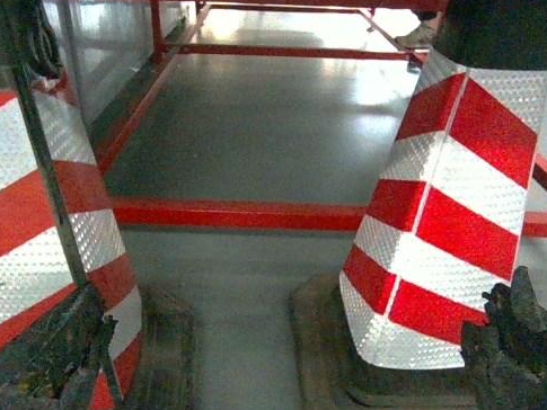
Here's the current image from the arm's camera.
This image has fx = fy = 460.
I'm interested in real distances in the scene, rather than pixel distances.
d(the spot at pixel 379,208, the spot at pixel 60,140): 42.2 cm
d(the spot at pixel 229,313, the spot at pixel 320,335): 17.3 cm
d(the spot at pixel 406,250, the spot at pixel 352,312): 18.0 cm
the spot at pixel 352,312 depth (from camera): 70.5 cm
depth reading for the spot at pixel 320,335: 78.1 cm
